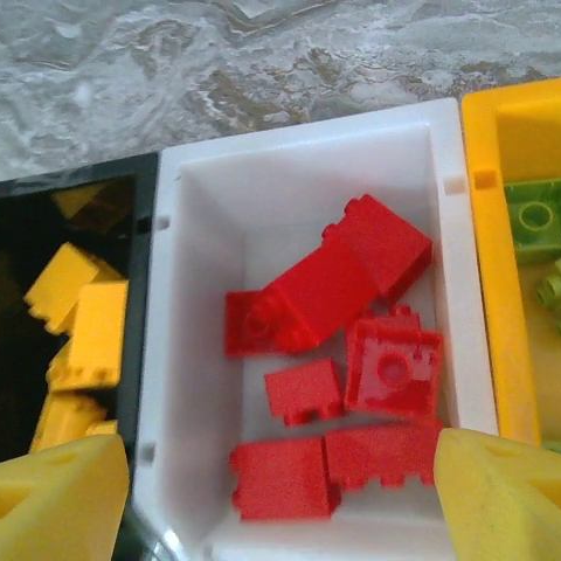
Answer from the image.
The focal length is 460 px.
Q: In the camera image, which one lacks the other on its right side: the red bricks near (327, 281) or the yellow-orange bricks near (81, 316)?
Options: the red bricks | the yellow-orange bricks
A: the red bricks
Q: Taking x as the pixel column, increasing rightward, which object would argmax over x return: the yellow-orange bricks near (81, 316) or the red bricks near (327, 281)?
Options: the yellow-orange bricks | the red bricks
A: the red bricks
